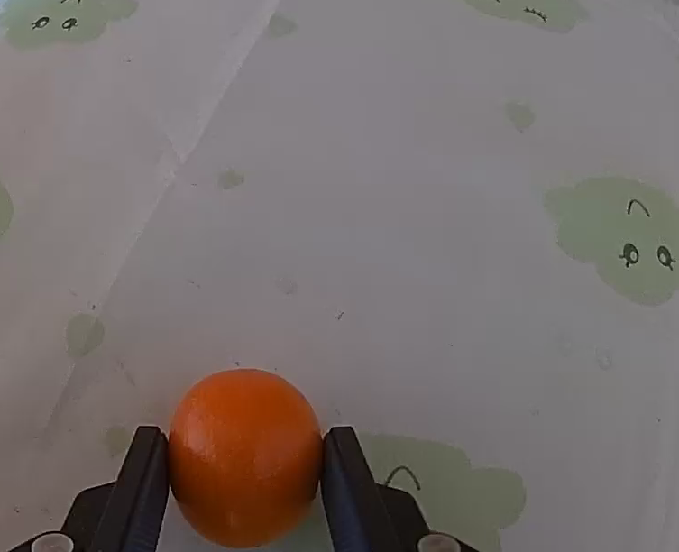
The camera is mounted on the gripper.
Depth reading at the surface at [227, 47]?
[A] 8.7 centimeters
[B] 4.1 centimeters
[C] 18.9 centimeters

[C] 18.9 centimeters

Depth of the surface at [573, 214] from the viewer?
[A] 17.1 centimeters
[B] 35.5 centimeters

[A] 17.1 centimeters

What distance is the surface at [133, 137] from the camera at?
[A] 11.3 centimeters
[B] 38.5 centimeters
[C] 25.6 centimeters
[D] 17.0 centimeters

[D] 17.0 centimeters

Please give distance of the surface at [660, 502] from the surface at [573, 214].
[A] 9.4 centimeters
[B] 31.6 centimeters
[C] 17.3 centimeters

[A] 9.4 centimeters

Please tell me the depth of the surface at [660, 502] as seen from the camera.
[A] 4.0 centimeters
[B] 13.5 centimeters
[C] 7.4 centimeters

[B] 13.5 centimeters

Does the gap between the lens and the surface at [307, 360] exceed 11 centimeters?
[A] No
[B] Yes

[B] Yes

Say whether the surface at [364, 537] is located less than 20 centimeters from the camera that shot this.
[A] No
[B] Yes

[B] Yes

Would you say the surface at [434, 170] sits under 10 centimeters away from the camera?
[A] Yes
[B] No

[B] No

